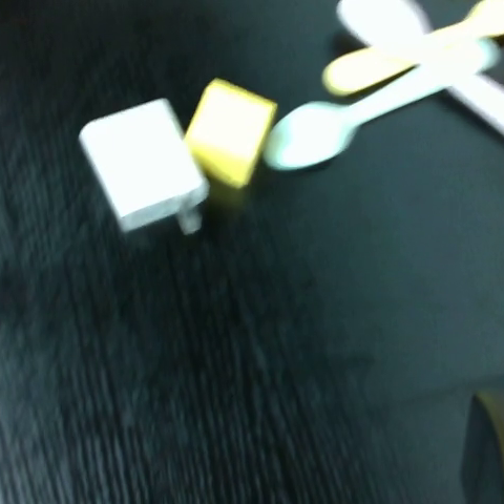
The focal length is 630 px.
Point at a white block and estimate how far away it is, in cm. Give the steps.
Position in the image: (150, 177)
Endpoints: (120, 112), (168, 215)
Span in the image = √((168 - 120)² + (215 - 112)²) = 114 px
True span ≈ 5.9 cm
Depth = focal length · true span / span in the image = 630 · 5.9 / 114 = 32.6 cm
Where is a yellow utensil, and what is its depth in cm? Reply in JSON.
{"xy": [366, 67], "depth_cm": 39.4}
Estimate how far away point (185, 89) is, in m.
0.37
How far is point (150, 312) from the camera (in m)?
0.34
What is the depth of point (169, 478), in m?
0.32
